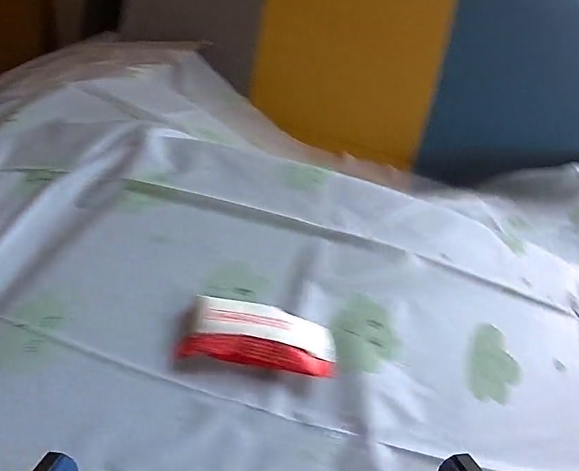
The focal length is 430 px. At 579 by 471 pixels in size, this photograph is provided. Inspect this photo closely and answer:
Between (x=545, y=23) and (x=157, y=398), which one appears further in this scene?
(x=545, y=23)

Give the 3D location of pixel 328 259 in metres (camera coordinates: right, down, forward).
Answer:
(0.030, 0.018, 0.325)

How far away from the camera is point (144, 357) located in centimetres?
23.6

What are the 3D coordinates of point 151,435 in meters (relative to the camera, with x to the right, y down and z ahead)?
(-0.073, 0.103, 0.199)

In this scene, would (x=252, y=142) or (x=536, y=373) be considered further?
(x=252, y=142)

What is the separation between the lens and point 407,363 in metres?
0.263

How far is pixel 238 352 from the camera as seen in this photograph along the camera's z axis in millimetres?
240

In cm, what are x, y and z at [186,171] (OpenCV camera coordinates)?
(-9.4, -6.2, 39.3)

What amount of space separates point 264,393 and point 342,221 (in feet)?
0.581

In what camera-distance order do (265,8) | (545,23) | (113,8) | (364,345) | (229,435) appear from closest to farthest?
(229,435)
(364,345)
(545,23)
(265,8)
(113,8)

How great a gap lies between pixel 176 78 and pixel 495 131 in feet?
2.049

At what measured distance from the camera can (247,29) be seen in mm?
871

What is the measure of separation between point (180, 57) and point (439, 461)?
79.7cm

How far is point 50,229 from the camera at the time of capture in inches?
12.55

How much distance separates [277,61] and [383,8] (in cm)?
25.6

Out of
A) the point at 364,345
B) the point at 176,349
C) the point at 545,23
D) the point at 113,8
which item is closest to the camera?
the point at 176,349

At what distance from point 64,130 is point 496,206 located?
676mm

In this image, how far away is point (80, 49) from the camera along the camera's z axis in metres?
0.830

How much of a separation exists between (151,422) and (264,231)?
178mm

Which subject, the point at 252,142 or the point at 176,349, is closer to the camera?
the point at 176,349

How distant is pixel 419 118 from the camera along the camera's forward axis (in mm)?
851

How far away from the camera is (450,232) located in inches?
15.01

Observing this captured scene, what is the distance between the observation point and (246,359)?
0.241m
